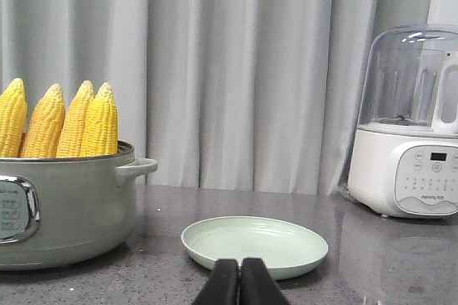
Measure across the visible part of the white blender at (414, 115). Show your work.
Real size ≈ 35.9 cm
Edges: (406, 216), (422, 25)
Apparent size = √((422 − 406)² + (216 − 25)²) = 192 px
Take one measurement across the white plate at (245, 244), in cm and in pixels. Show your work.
Real size ≈ 19.2 cm
Edges: (181, 235), (324, 256)
Apparent size = √((324 − 181)² + (256 − 235)²) = 145 px
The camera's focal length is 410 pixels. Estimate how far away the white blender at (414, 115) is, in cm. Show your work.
Distance from the camera = focal length × real size ÷ apparent size = 410 × 35.9 ÷ 192 = 76.7 cm
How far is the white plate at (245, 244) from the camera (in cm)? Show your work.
Distance from the camera = focal length × real size ÷ apparent size = 410 × 19.2 ÷ 145 = 54.3 cm
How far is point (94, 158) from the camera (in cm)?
46.7
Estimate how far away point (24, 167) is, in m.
0.427
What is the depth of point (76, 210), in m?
0.458
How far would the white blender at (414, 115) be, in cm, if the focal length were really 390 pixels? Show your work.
Distance from the camera = focal length × real size ÷ apparent size = 390 × 35.9 ÷ 192 = 72.9 cm
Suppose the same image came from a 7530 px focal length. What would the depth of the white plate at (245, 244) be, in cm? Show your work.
Distance from the camera = focal length × real size ÷ apparent size = 7530 × 19.2 ÷ 145 = 997.1 cm
